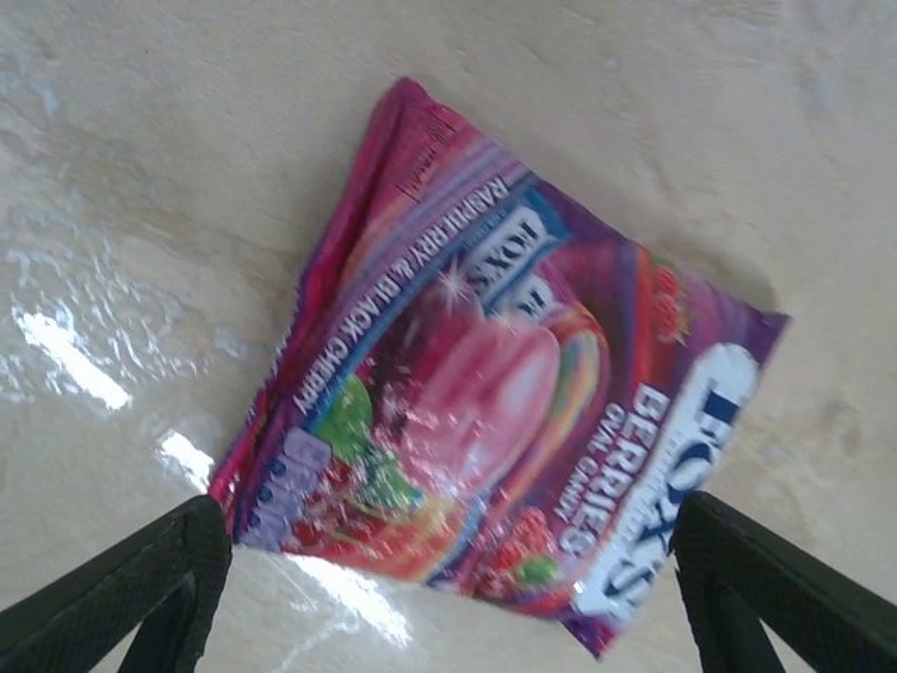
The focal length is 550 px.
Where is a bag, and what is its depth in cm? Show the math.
Position in the image: (496, 403)
Edge pixels: (408, 581), (584, 208)
Size in pixels = √((584 − 408)² + (581 − 208)²) = 412 px
Actual size ≈ 11.4 cm
Depth = focal length × actual size / size in pixels = 550 × 11.4 / 412 = 15.2 cm
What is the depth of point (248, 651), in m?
0.18
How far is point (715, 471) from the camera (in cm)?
21.0
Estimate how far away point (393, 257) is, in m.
0.13
